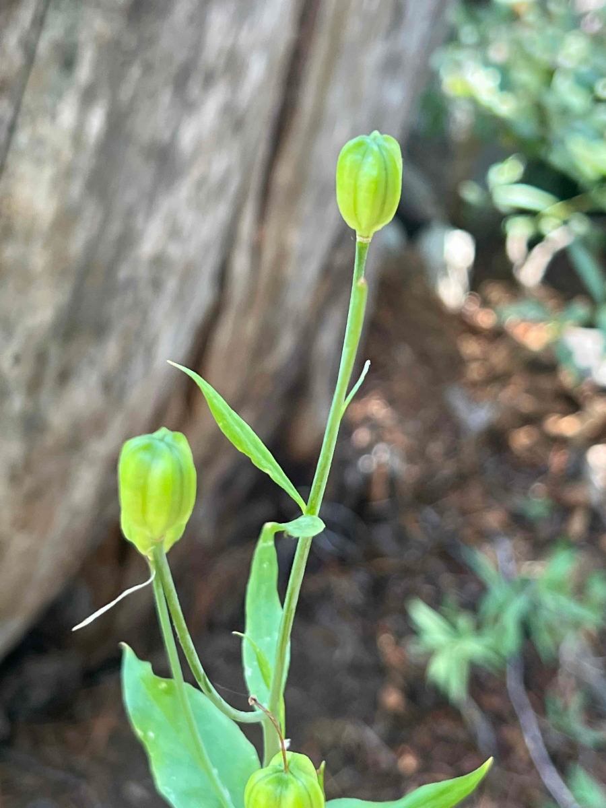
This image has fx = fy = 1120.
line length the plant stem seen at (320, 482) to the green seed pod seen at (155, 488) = 3.3cm.
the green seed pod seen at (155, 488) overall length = 2.6cm.
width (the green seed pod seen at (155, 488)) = 1.5cm.
